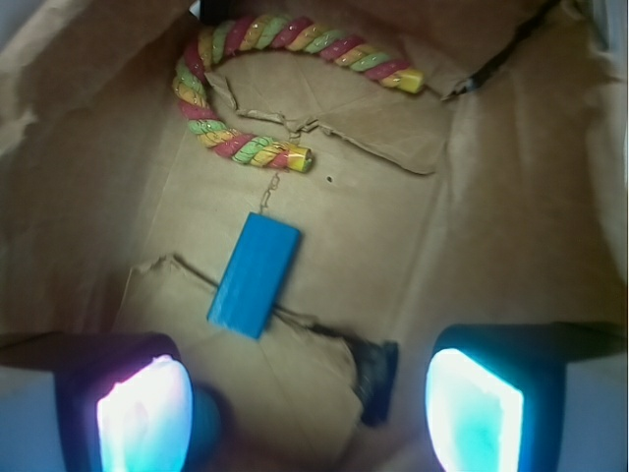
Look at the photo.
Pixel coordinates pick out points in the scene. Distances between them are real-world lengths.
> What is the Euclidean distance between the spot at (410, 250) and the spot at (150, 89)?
around 180 millimetres
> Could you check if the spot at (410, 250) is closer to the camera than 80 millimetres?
no
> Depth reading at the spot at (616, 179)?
around 76 millimetres
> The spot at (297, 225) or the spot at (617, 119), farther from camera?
the spot at (297, 225)
